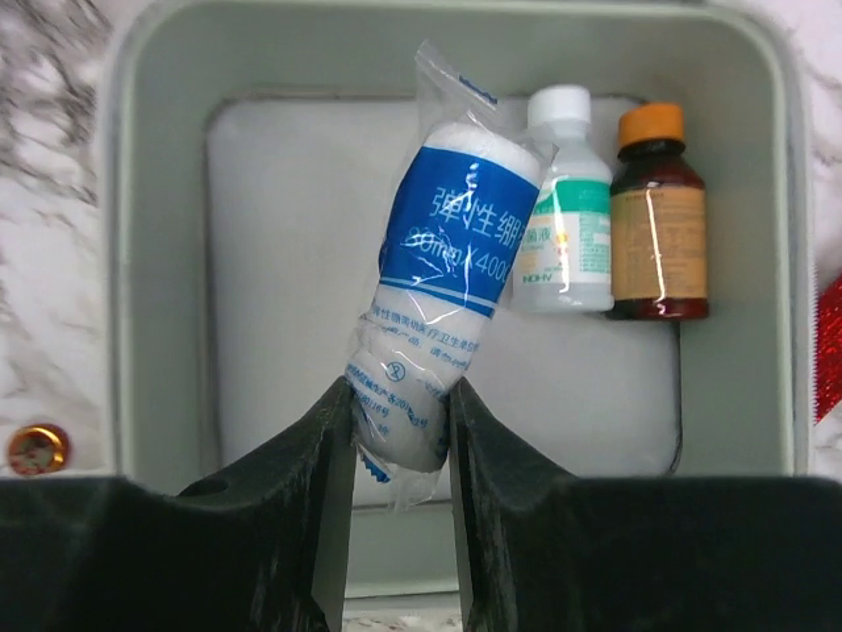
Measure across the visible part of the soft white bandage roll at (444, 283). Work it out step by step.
Real size: about 3.0 cm
Opposite edges: (377, 268), (499, 296)
Size in pixels = sqrt((499 - 377)^2 + (296 - 268)^2) = 125 px
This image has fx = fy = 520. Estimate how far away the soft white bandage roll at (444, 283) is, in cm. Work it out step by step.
Distance = focal length * real size / size in pixels = 520 * 3.0 / 125 = 12.5 cm
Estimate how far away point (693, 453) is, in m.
0.251
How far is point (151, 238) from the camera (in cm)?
19.1
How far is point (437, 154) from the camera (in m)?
0.116
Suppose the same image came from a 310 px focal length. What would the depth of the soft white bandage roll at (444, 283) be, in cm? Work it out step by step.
Distance = focal length * real size / size in pixels = 310 * 3.0 / 125 = 7.4 cm
